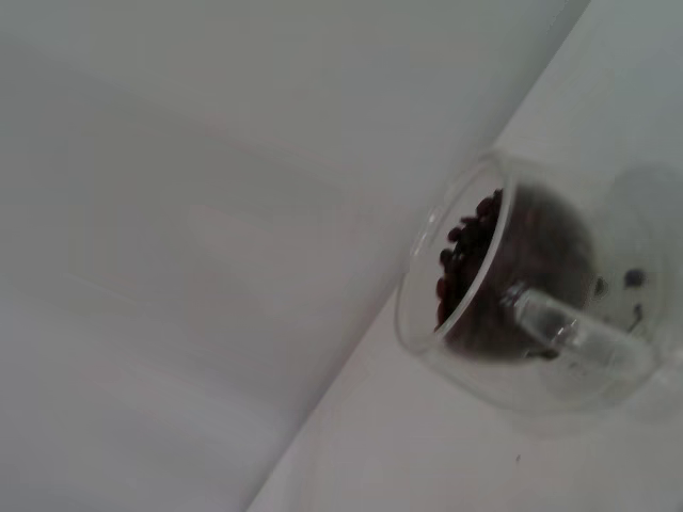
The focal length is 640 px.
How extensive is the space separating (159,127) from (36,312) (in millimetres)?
224

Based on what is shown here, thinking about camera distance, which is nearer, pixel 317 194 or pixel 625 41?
pixel 625 41

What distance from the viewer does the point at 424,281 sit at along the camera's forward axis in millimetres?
290

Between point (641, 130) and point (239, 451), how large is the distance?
1.786 ft

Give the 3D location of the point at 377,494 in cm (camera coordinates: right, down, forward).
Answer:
(1.8, 15.4, 42.3)

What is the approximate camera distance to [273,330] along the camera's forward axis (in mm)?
614

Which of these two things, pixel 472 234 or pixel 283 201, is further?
pixel 283 201

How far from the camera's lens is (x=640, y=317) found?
0.806ft

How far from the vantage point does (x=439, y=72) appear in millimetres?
489

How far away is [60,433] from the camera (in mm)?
680

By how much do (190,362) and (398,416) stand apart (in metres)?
0.27

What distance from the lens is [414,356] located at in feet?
1.48

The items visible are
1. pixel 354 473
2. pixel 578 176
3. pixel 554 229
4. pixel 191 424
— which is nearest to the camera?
pixel 554 229

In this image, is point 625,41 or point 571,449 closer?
point 571,449

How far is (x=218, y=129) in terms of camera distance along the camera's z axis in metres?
0.51

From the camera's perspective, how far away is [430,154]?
522 mm

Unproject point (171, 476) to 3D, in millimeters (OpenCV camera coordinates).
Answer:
(-196, 242, 720)

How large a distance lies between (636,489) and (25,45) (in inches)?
18.90

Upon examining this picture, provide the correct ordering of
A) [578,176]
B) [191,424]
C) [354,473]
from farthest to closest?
[191,424] > [354,473] > [578,176]

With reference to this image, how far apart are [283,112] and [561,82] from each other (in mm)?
206

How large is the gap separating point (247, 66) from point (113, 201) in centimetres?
16.2

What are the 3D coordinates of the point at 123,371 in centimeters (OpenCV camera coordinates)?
(-22.1, 11.2, 63.8)

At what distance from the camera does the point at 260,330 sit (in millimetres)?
614
